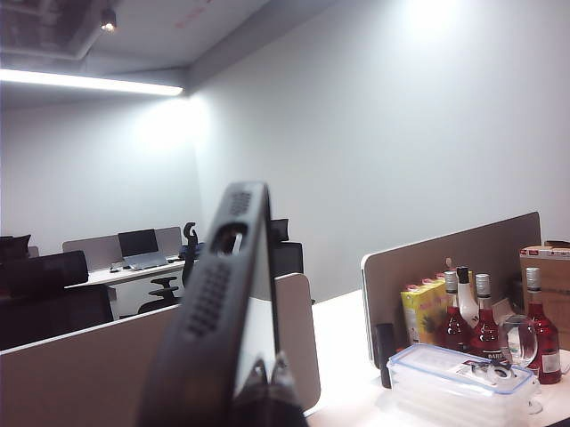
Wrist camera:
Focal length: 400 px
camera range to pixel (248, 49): 392.2 cm
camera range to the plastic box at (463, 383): 82.5 cm
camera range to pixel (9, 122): 413.8 cm
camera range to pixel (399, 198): 274.6 cm
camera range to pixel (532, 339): 95.5 cm
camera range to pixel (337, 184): 319.1 cm
